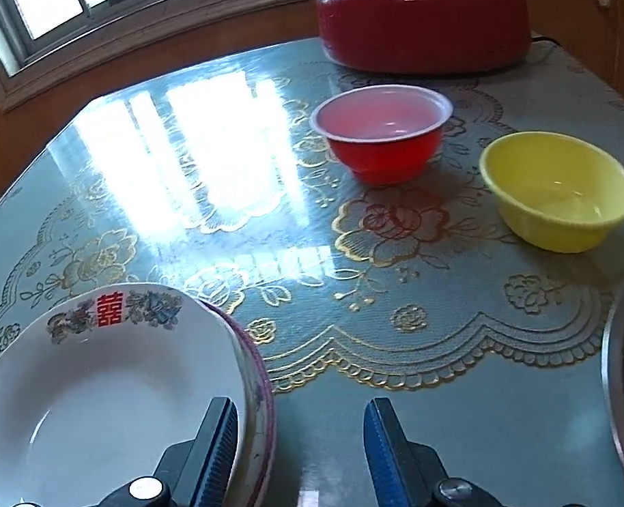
Depth of the point at 49,462 from the viewer? Measure in cm. Format: JSON
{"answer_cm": 19.2}

How far away from the viewer does the point at 2,162 sit? Measure in cm. Format: JSON
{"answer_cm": 164.4}

Give the depth of the point at 410,349 relative to the camera. Measure in cm. Format: JSON
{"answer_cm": 23.2}

Please tell me the depth of the point at 244,237 as seen from the camera. Measure in cm. Format: JSON
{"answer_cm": 33.9}

Guess how far the point at 601,296 is from the lens. Measure in cm. Format: JSON
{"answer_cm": 22.5}

